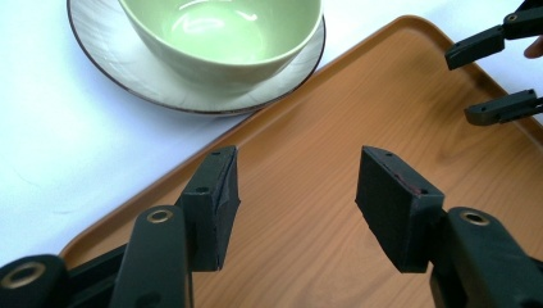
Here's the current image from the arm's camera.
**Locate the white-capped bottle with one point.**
white-capped bottle not visible

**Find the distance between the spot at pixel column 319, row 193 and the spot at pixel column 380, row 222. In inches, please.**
4.6 inches

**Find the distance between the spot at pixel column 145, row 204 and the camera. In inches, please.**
6.7 inches

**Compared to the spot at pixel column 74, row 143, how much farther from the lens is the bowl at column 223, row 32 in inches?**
1.7 inches

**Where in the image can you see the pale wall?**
not in the image

